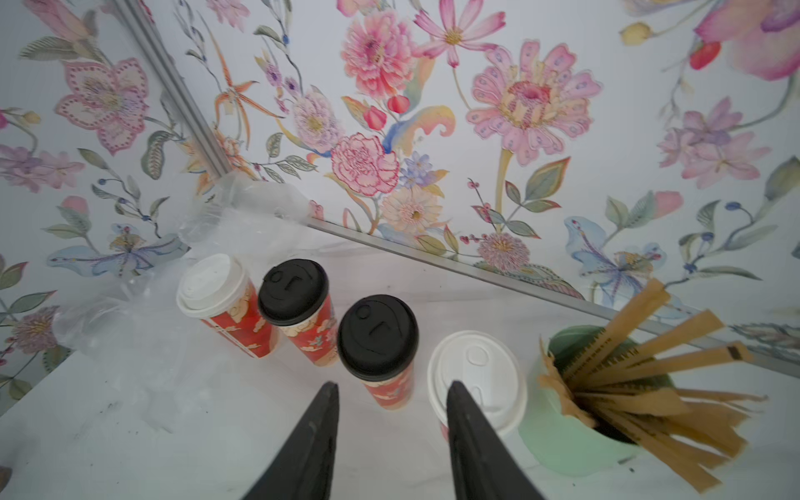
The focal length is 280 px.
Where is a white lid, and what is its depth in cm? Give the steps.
Position in the image: (471, 358)
Edge pixels: (427, 371), (526, 390)
Apparent size = √((526 − 427)² + (390 − 371)²) = 101 px
Physical size ≈ 8.5 cm
Depth = focal length × physical size / apparent size = 280 × 8.5 / 101 = 23.6 cm
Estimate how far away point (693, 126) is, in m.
0.300
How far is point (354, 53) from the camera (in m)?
0.419
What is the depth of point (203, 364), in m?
0.481
